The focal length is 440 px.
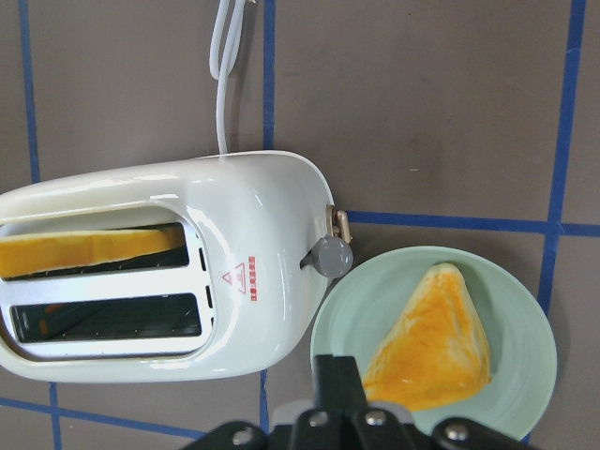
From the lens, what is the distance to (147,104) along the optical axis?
1.320 ft

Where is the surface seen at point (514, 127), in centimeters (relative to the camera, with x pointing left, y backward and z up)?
(-16.7, -34.3, 7.7)

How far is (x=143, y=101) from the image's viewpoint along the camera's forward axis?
403 mm

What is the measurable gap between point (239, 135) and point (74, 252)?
219 mm

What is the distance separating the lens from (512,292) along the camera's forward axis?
348 mm

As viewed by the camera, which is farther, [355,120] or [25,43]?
[25,43]

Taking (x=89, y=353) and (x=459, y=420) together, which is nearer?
(x=459, y=420)

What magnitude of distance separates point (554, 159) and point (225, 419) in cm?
38.7

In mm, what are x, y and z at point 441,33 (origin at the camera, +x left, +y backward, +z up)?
(-109, -342, 151)

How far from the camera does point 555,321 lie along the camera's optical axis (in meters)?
0.361

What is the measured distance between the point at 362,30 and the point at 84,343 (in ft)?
1.009

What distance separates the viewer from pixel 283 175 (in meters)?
0.262

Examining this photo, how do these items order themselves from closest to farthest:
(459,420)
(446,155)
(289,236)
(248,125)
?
(459,420) < (289,236) < (446,155) < (248,125)

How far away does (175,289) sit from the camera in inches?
9.89

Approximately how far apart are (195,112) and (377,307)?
0.239 meters

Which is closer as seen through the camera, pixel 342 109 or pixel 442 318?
pixel 442 318

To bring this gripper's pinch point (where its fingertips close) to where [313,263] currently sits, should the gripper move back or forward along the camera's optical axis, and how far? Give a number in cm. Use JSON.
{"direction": "forward", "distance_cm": 9.3}

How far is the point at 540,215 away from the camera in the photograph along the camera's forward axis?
0.350m

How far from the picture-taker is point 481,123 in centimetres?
34.7

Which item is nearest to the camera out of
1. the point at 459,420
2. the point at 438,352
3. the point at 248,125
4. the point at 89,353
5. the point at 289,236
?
the point at 459,420

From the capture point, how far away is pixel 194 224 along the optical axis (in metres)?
0.235

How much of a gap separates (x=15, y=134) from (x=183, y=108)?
0.614ft

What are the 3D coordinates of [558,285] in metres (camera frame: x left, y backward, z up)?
(-0.210, -0.356, -0.049)

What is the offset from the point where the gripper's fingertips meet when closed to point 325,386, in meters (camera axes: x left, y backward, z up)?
(0.004, 0.026, 0.008)

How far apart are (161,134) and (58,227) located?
0.171 meters

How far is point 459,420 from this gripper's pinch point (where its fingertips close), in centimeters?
6.0

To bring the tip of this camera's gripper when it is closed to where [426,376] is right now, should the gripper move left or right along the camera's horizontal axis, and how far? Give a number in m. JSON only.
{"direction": "right", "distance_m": 0.085}
